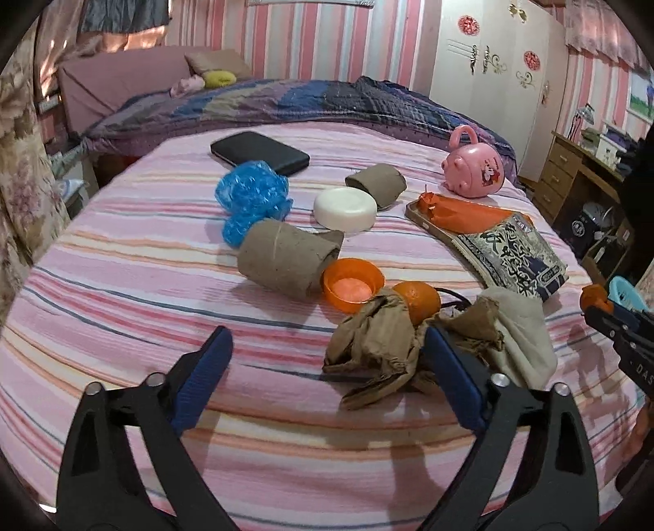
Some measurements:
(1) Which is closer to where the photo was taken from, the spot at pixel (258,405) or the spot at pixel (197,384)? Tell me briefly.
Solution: The spot at pixel (197,384) is in front.
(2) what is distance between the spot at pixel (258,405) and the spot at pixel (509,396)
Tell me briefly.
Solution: Roughly 11.0 cm in a straight line.
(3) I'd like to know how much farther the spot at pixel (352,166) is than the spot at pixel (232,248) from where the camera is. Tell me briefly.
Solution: By about 12.9 cm.
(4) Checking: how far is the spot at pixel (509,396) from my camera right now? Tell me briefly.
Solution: I'd estimate 5.6 cm.
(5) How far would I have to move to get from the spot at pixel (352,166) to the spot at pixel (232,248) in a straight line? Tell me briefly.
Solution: Looks like 20.5 cm.
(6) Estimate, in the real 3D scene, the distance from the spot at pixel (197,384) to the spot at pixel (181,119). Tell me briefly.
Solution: ~104.8 cm
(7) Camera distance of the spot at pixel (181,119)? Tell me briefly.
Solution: Depth: 76.1 cm.
